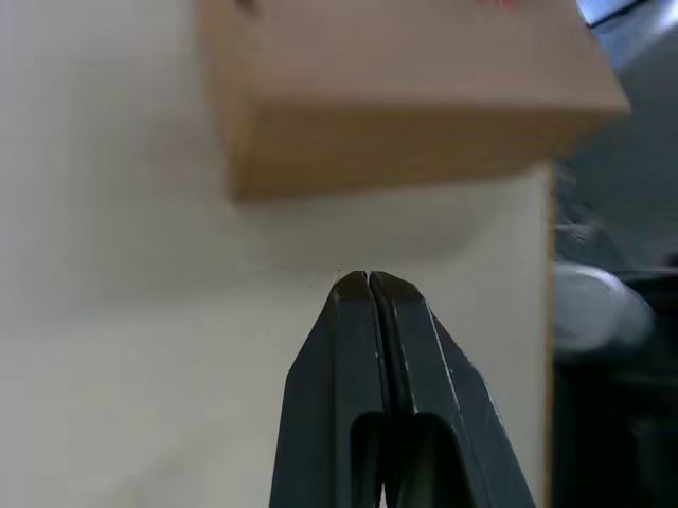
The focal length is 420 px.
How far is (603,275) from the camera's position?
1.244 feet

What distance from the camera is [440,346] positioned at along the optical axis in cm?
6.6

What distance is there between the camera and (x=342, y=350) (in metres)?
0.065

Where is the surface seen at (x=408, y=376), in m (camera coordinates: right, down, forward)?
(0.010, 0.018, 0.061)

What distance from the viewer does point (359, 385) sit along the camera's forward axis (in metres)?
0.060

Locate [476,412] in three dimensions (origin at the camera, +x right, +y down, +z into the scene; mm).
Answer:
(20, 22, 59)

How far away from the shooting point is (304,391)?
2.44 inches

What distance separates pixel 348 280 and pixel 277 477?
0.040 meters

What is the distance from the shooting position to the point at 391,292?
0.077 metres

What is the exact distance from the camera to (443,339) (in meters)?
0.067

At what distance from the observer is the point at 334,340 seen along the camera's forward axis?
0.068m

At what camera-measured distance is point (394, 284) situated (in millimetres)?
81

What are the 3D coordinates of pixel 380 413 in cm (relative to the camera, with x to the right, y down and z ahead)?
(0.6, 2.2, 5.8)
